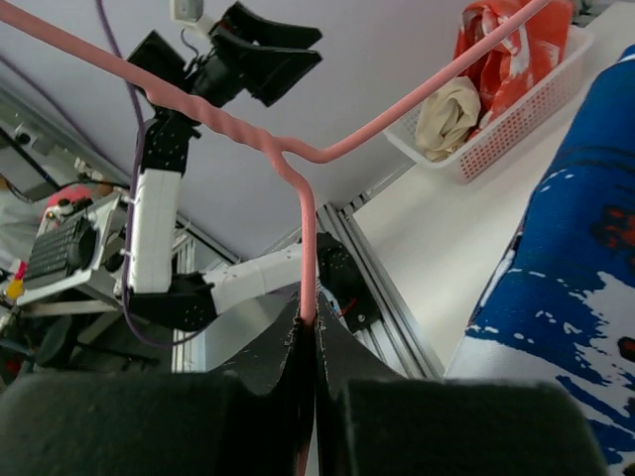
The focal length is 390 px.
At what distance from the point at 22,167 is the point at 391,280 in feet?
2.251

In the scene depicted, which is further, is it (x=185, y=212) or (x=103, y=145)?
(x=185, y=212)

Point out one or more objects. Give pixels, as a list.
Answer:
- pink hanger [309, 238]

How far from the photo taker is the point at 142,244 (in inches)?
20.68

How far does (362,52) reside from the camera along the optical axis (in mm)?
829

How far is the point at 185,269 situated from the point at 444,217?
0.912 metres

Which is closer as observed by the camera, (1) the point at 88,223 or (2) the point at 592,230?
(2) the point at 592,230

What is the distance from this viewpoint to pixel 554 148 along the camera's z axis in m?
0.686

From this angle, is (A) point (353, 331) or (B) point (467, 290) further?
(A) point (353, 331)

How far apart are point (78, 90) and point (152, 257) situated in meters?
0.446

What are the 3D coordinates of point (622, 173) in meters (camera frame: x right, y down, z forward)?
(0.123, -0.028, 0.155)

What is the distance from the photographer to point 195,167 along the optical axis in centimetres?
89.2

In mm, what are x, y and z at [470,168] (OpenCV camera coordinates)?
(289, -138, 730)

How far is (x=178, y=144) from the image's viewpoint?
0.511 m

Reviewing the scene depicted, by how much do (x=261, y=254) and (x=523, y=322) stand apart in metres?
0.957

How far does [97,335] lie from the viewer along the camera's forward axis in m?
2.882

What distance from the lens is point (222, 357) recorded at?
94.3 centimetres

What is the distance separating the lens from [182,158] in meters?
0.521
